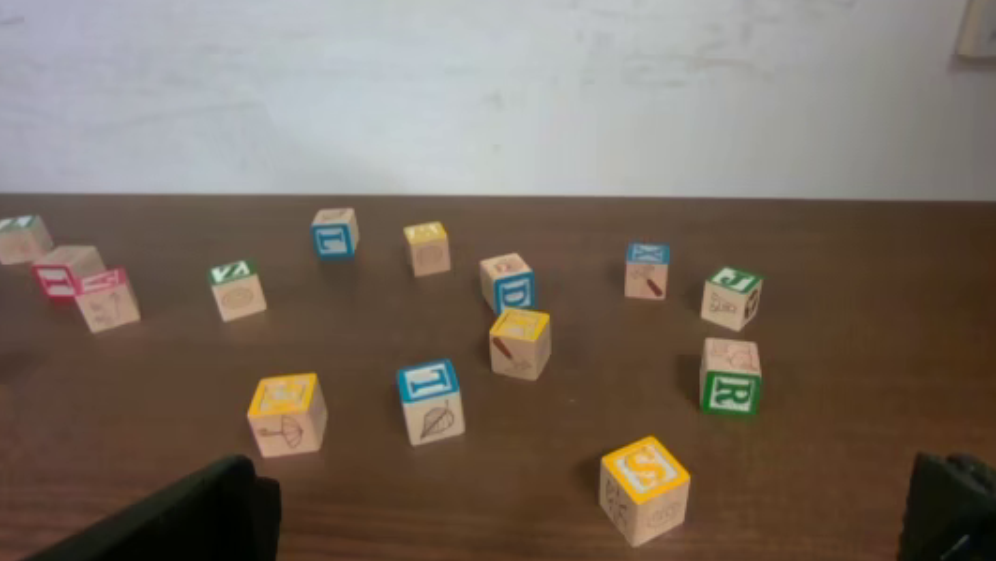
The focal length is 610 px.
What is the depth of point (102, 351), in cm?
40.2
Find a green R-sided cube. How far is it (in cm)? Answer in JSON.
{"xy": [728, 383], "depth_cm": 33.6}
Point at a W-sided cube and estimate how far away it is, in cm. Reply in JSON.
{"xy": [428, 387], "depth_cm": 32.0}
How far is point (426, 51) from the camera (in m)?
0.56
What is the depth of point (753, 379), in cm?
33.1
